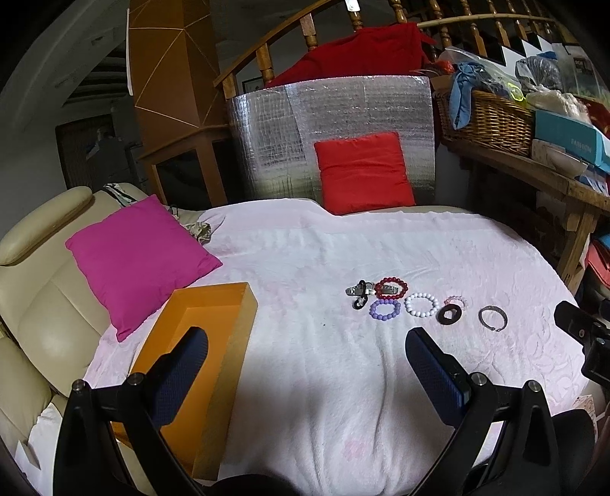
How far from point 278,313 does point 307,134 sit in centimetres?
91.5

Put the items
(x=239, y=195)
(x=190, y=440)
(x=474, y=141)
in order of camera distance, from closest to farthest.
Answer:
(x=190, y=440) < (x=474, y=141) < (x=239, y=195)

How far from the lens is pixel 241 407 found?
30.1 cm

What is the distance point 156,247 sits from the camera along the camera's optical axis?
0.579 meters

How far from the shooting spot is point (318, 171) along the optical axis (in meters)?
1.123

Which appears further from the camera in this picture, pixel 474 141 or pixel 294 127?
pixel 294 127

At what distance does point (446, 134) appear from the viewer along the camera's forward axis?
74.1 centimetres

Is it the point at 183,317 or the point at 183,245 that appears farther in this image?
the point at 183,245

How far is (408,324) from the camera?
0.373 metres

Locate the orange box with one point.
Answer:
(212, 343)

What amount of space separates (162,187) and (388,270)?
1142 mm

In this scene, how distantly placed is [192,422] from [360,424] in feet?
0.851

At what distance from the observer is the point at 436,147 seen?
37.21 inches

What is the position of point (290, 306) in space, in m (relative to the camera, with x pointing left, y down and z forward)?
(0.029, 0.091, 0.475)

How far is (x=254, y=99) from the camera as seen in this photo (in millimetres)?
925

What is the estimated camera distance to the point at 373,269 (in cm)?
52.1

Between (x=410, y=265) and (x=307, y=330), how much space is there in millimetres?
282

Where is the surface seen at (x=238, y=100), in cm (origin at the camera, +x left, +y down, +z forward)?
(33.2, -80.7, 93.1)
